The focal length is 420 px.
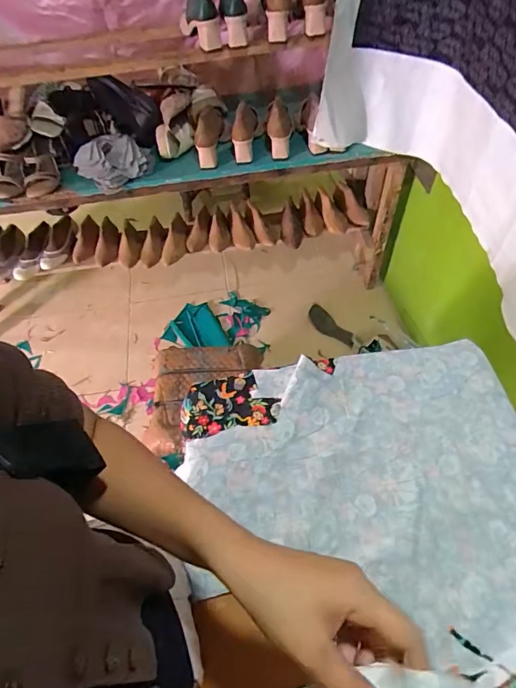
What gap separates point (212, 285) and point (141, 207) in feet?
1.45

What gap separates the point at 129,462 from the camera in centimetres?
33.8

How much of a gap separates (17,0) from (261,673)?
1511mm

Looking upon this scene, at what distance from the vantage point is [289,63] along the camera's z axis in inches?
56.81

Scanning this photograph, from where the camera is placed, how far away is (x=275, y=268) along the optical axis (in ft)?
5.75

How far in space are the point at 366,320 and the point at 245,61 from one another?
986mm

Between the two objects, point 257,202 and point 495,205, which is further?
point 257,202

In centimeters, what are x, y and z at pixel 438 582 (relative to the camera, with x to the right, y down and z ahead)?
(21.2, 27.9, 49.7)

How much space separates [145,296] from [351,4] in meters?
1.14

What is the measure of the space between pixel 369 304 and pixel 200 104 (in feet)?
2.87

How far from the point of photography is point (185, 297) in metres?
1.65

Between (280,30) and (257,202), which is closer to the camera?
(280,30)

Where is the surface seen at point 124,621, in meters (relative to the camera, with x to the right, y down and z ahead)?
(-0.089, 0.185, 0.283)

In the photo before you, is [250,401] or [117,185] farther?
[117,185]

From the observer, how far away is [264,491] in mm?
556

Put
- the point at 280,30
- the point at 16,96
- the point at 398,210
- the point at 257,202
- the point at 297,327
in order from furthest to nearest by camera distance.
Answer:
the point at 257,202 > the point at 297,327 > the point at 398,210 > the point at 16,96 > the point at 280,30

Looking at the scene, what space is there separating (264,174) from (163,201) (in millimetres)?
733

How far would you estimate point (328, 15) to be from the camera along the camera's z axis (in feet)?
3.44

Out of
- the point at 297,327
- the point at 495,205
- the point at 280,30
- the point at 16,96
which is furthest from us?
the point at 297,327

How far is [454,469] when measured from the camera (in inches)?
22.23

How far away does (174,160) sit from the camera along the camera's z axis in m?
1.17

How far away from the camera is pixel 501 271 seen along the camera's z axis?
2.778 ft

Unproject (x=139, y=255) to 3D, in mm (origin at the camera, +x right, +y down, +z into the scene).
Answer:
(-422, -316, 1513)
